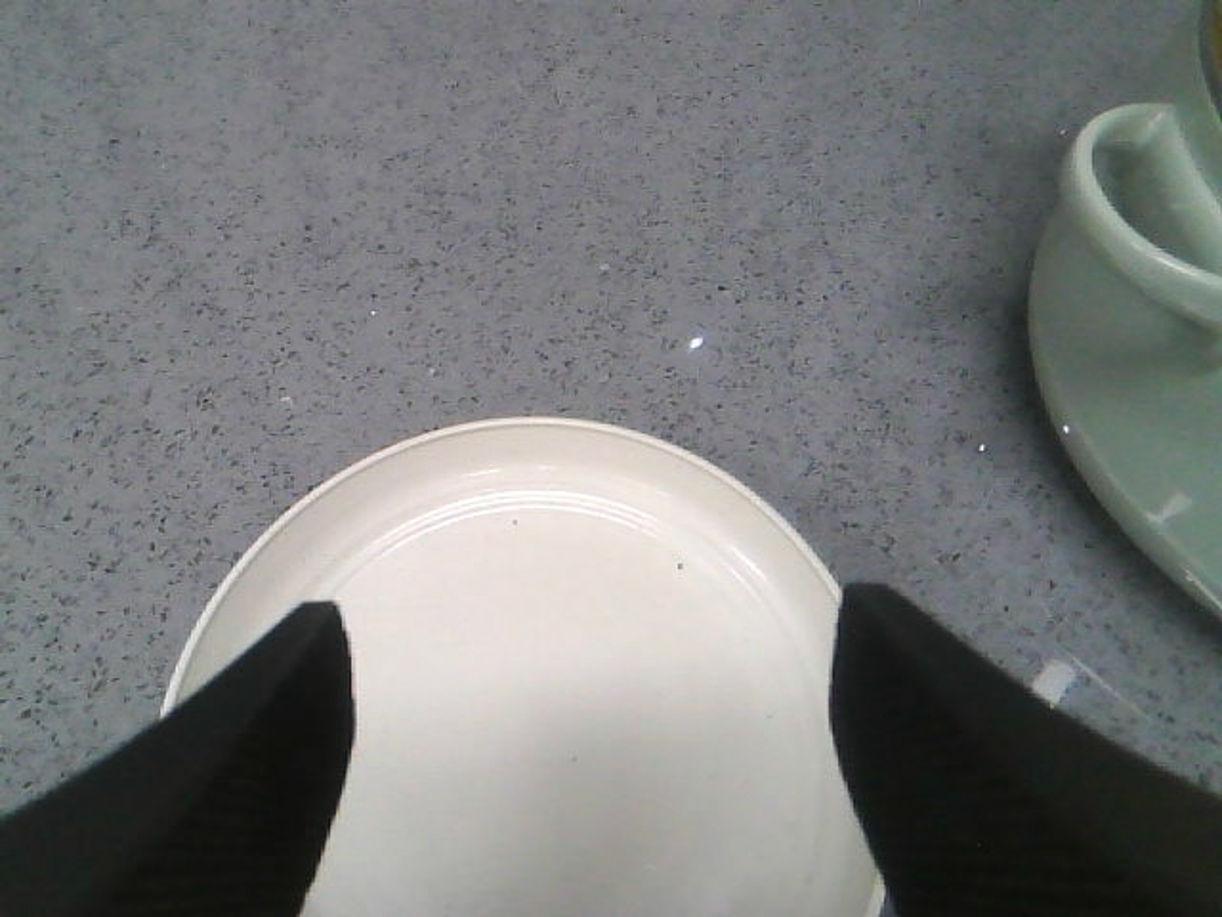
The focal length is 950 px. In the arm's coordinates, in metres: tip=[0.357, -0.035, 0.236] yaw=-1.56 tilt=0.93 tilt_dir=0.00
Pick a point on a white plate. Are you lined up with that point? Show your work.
White plate: pixel (592, 629)
Going straight down, the gripper lands at: (572, 848)
Gap right in the image ≈ 0.006 m
Gap up in the image ≈ 0.062 m
Image right, in the arm's axes = (cos(yaw), sin(yaw)) = (cos(-1.56), sin(-1.56)) = (0.011, -1.000)
Image up, in the arm's axes = (-sin(yaw), cos(yaw)) = (1.000, 0.011)
Move = gap right × image right + gap up × image up = 0.006 × (0.011, -1.000) + 0.062 × (1.000, 0.011) = (0.062, -0.005) m
New position = tip + move = (0.357, -0.035) + (0.062, -0.005) = (0.419, -0.040) m
Length of the move = √(0.062² + (-0.005)²) = 0.062 m
Lined up (within 0.02 m)? 0.062 ≥ 0.02, so no
